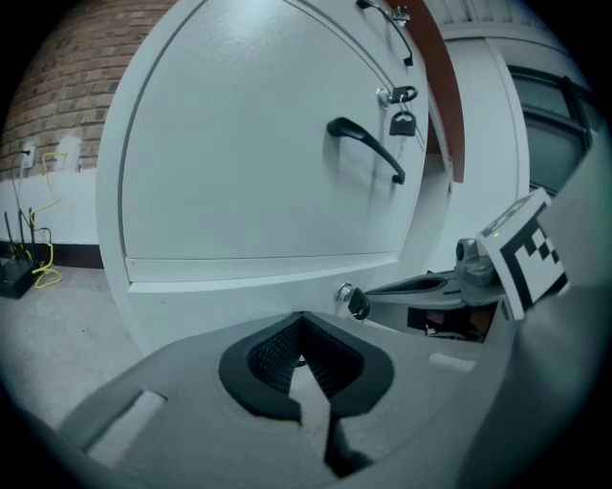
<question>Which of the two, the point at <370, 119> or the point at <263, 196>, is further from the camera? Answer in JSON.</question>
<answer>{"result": "point at <370, 119>"}</answer>
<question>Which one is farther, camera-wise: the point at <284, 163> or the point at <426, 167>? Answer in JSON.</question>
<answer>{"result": "point at <426, 167>"}</answer>
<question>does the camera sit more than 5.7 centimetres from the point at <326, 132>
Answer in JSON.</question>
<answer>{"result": true}</answer>
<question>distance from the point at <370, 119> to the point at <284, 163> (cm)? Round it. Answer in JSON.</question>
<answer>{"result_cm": 9}</answer>
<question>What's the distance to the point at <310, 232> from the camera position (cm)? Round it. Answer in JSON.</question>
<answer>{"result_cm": 9}</answer>
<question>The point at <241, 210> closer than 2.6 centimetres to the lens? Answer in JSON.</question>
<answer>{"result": false}</answer>
